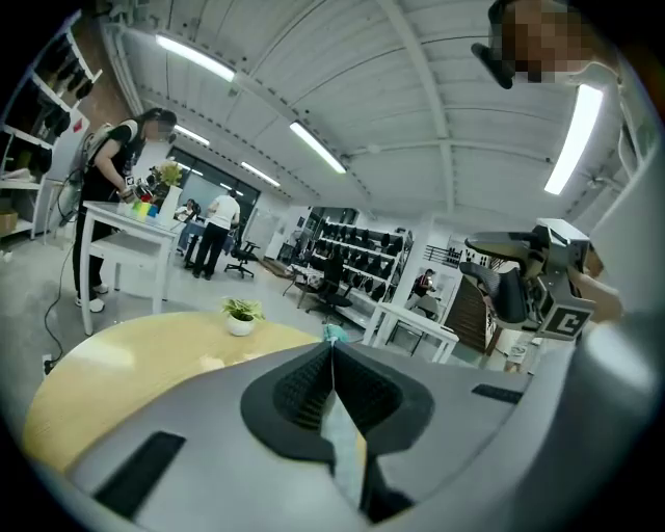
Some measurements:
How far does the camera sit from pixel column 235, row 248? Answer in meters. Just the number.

2.801

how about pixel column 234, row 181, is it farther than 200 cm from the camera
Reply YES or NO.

YES.

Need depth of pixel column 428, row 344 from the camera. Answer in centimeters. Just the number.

251.3

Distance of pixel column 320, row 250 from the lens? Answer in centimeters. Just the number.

364.9

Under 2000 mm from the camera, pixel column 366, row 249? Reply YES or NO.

NO.

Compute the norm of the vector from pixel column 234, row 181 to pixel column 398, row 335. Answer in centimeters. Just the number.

597.6

